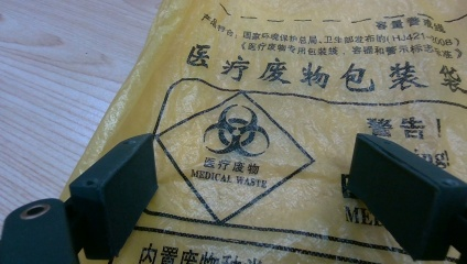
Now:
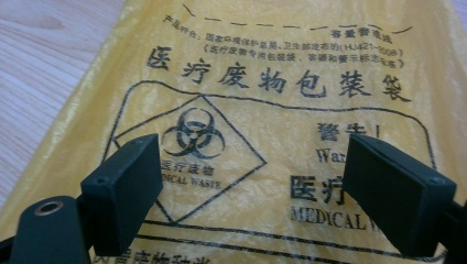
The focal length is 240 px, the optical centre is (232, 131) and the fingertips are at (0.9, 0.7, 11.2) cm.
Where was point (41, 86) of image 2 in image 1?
[44, 103]
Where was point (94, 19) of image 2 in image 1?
[92, 31]
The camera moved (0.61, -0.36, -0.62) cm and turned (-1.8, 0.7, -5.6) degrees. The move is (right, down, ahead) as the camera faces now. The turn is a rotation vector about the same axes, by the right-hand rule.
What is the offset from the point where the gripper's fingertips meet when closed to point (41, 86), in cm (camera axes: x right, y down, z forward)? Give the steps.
Same point in image 1: (44, 103)
Lens distortion: small
Corrected for the turn = (44, 103) rotated by (1.8, -0.7, 5.6) degrees = (42, 76)
Disparity in y = 76 − 86 = -10 px
Pixels from centre = 76 − 131 = -55 px
Depth = (focal length × move down − pixels from centre × move ahead) / disparity = (240 × (-0.36) − (-55) × (-0.62)) / (-10) = (-86.4 − 34.1) / (-10) = -120.5 / (-10) = 12.1 cm
Right of the camera ≈ -9.8 cm
Down from the camera ≈ -2.3 cm
From the fingertips = (right, down, depth) − fingertips = (-9.8, -2.3, 12.1) − (0.9, 0.7, 11.2) = (-10.7, -3.0, 0.9) cm
Would the fingertips close on that exact spot? no
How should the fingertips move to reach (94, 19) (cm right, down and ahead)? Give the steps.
Same point in image 1: (92, 31)
Lens distortion: small
Corrected for the turn = (92, 31) rotated by (1.8, -0.7, 5.6) degrees = (97, 8)
Disparity in y = 8 − 19 = -11 px
Pixels from centre = 8 − 131 = -123 px
Depth = (focal length × move down − pixels from centre × move ahead) / disparity = (240 × (-0.36) − (-123) × (-0.62)) / (-11) = (-86.4 − 76.26) / (-11) = -162.66 / (-11) = 14.8 cm
Right of the camera = (x − centre x) × depth / focal length = (94 − 232) × 14.8 / 240 = -8.5 cm
Down from the camera = (y − centre y) × depth / focal length = (19 − 131) × 14.8 / 240 = -6.9 cm
From the fingertips = (right, down, depth) − fingertips = (-8.5, -6.9, 14.8) − (0.9, 0.7, 11.2) = (-9.4, -7.6, 3.6) cm
Would the fingertips close on that exact spot? no
